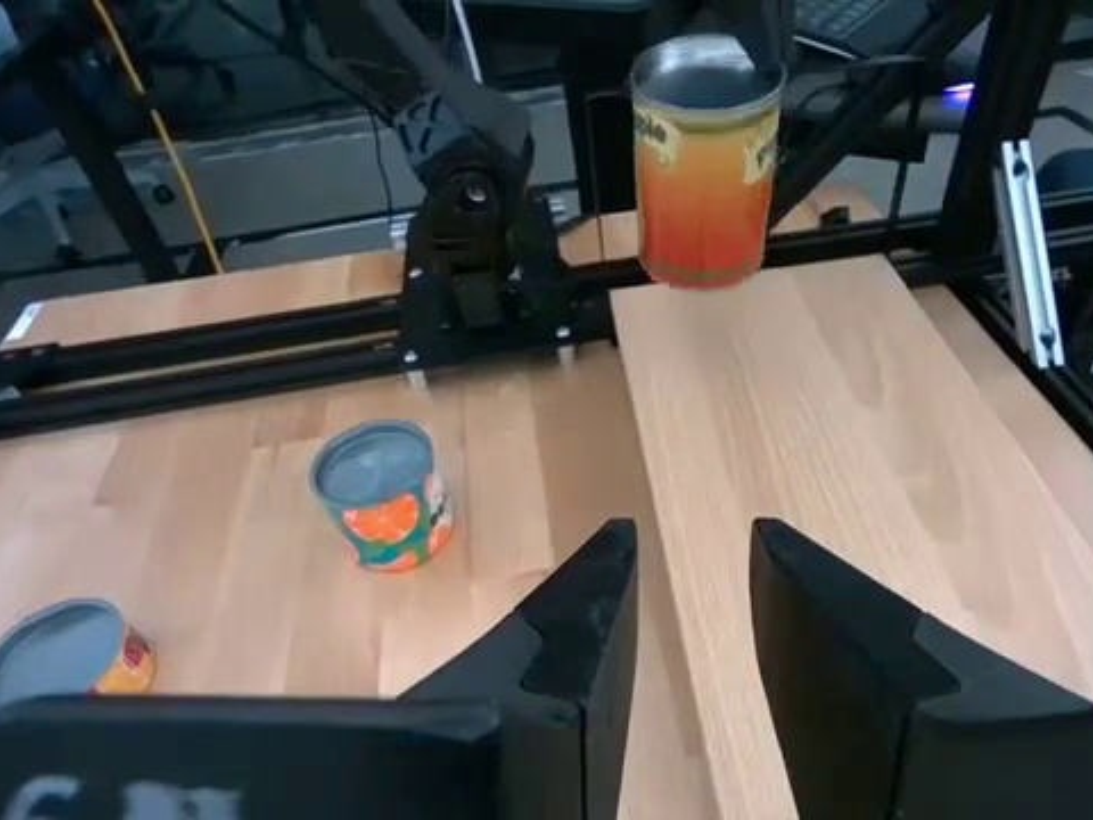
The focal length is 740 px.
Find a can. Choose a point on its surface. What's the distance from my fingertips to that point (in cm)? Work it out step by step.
Where the fingertips would meet: at (689, 546), depth ≈ 11.0 cm
Can: at (379, 490), depth ≈ 38.0 cm
Forward = object depth − fingertip depth = 38.0 − 11.0 = 27.0 cm
Right of the fingertips ≈ -13.5 cm
Down from the fingertips ≈ 1.9 cm
Straight-line distance = √(forward² + right² + down²) = √(27.0² + (-13.5)² + 1.9²) = 30.2 cm
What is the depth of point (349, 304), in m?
0.559
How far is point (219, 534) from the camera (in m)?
0.433
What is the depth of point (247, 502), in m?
0.449
